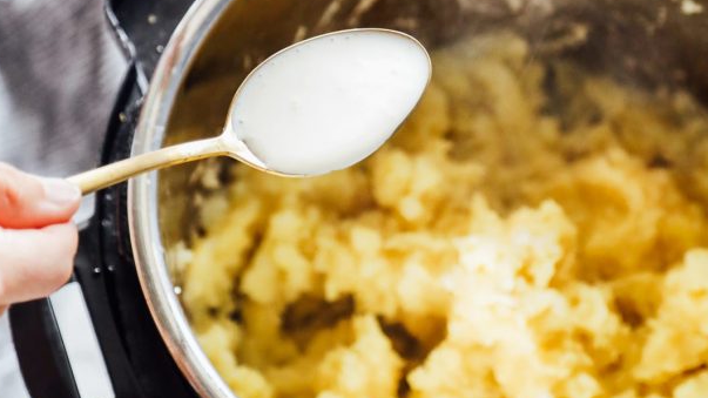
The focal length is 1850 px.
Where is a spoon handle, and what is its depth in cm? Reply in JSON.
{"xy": [148, 163], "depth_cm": 55.2}
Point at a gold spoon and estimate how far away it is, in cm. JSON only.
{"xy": [304, 108], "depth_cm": 60.5}
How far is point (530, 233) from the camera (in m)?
0.673
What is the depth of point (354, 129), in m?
0.612
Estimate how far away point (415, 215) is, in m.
0.678
